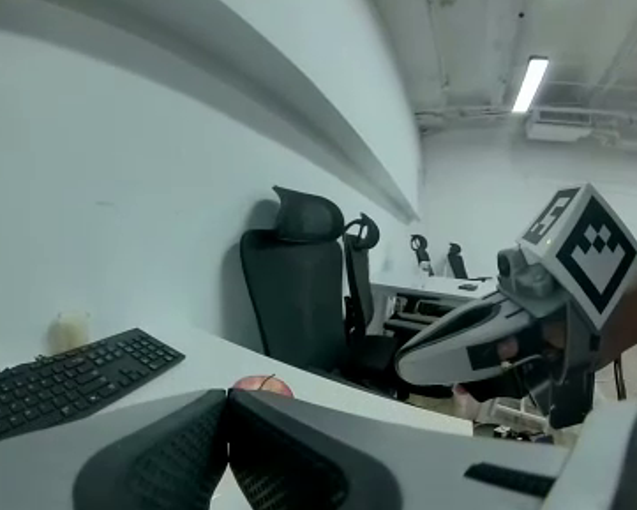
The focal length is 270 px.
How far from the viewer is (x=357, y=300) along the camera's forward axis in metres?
1.22

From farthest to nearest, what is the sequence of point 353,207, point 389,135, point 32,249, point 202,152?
1. point 389,135
2. point 353,207
3. point 202,152
4. point 32,249

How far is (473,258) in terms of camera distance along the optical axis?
14.239ft

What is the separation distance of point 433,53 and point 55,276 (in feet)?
13.12

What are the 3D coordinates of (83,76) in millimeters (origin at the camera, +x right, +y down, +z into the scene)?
(-400, -347, 311)

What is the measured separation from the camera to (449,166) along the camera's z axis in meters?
4.55

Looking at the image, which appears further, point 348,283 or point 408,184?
point 408,184

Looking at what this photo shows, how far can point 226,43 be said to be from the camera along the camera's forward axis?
560 millimetres

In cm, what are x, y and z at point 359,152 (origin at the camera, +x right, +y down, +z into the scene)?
(24.4, -56.9, 150.8)

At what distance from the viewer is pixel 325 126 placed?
1.15 metres

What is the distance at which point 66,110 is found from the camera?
294mm

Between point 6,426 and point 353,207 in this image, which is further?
point 353,207

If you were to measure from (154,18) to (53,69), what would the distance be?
0.28 meters

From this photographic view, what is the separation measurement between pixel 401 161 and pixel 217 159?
2.21m

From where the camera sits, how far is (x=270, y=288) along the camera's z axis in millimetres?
770

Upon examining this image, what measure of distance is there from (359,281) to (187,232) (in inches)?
34.69

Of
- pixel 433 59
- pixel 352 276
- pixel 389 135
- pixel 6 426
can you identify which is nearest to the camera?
pixel 6 426

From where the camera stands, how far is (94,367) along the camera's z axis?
0.27m

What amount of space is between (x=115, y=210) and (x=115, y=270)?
0.398 feet

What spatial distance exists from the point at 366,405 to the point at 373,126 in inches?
58.69

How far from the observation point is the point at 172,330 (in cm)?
53.4

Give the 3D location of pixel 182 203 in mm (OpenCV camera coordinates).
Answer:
(-310, -125, 561)

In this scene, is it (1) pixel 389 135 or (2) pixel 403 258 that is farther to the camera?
(2) pixel 403 258
